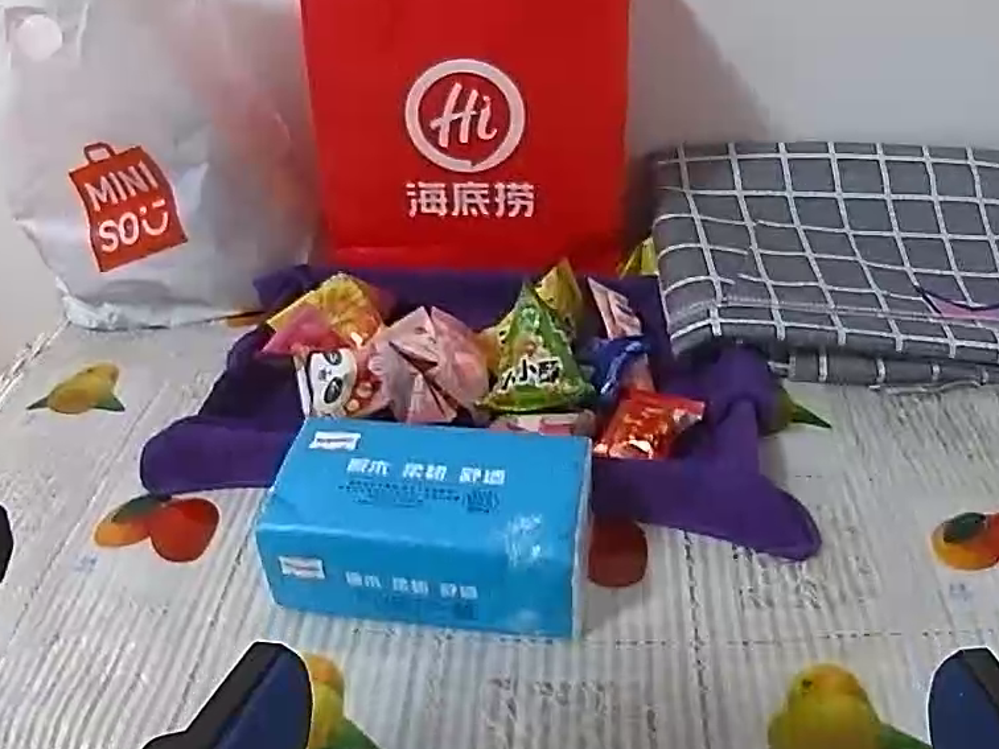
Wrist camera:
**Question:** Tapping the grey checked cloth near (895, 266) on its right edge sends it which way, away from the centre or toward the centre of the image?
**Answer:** Toward the centre.

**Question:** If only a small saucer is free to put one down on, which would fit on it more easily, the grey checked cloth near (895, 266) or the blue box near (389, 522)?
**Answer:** The blue box.

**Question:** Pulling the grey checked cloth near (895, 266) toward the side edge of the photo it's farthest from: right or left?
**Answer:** Left.

